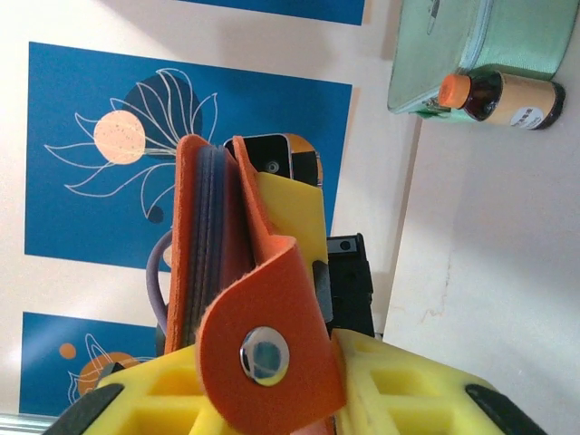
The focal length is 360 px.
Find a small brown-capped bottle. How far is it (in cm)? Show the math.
Position in the image: (500, 99)
Endpoints: (440, 88), (562, 109)
Span in pixels = sqrt((562 - 440)**2 + (109 - 88)**2) = 124 px
True span ~ 10.4 cm
Depth = focal length * true span / span in pixels = 360 * 10.4 / 124 = 30.2 cm
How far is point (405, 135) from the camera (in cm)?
69.0
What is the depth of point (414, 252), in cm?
60.4
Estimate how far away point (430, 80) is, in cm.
39.3
